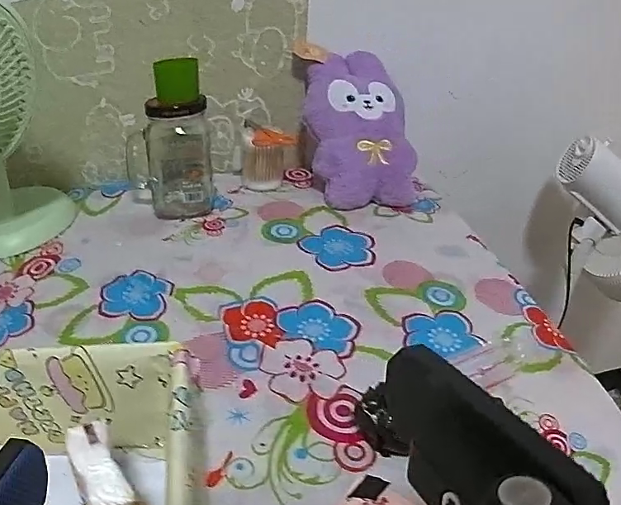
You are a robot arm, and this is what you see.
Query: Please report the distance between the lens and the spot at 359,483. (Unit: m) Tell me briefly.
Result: The spot at 359,483 appears at a camera distance of 0.297 m.
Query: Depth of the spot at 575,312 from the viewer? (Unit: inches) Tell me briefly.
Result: The estimated depth of the spot at 575,312 from the camera is 43.9 in.
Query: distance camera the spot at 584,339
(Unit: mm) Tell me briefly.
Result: The z-distance from the camera to the spot at 584,339 is 1184 mm.
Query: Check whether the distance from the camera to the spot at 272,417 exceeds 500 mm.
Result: No.
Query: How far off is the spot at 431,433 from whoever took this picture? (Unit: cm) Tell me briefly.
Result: Relative to the camera, the spot at 431,433 sits at a depth of 8.2 cm.
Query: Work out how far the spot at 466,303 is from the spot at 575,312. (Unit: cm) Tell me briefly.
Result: The distance of the spot at 466,303 from the spot at 575,312 is about 81.3 cm.
